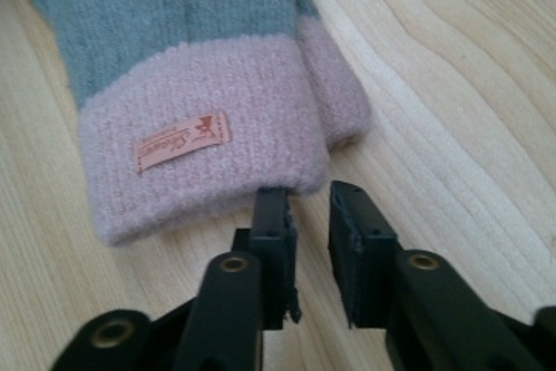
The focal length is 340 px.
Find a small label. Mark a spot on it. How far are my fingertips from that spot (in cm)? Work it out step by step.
Where the fingertips would meet: at (305, 204), depth ≈ 11.2 cm
Small label: at (196, 133), depth ≈ 11.4 cm
Forward = object depth − fingertip depth = 11.4 − 11.2 = 0.2 cm
Right of the fingertips ≈ -3.7 cm
Down from the fingertips ≈ -2.4 cm
Total distance = √(forward² + right² + down²) = √(0.2² + (-3.7)² + (-2.4)²) = 4.4 cm
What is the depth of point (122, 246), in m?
0.134
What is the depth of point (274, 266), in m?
0.073
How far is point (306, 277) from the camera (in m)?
0.124
